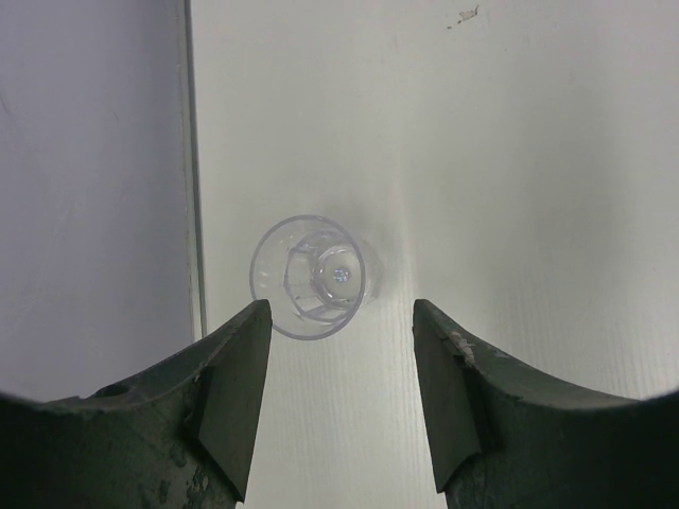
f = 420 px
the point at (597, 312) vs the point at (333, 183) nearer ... The point at (597, 312).
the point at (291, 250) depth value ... 322 mm.
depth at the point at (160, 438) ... 60 mm.
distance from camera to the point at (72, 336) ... 329 mm.
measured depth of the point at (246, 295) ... 392 mm.
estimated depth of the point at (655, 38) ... 295 mm.
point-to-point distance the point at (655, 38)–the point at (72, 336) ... 495 mm.
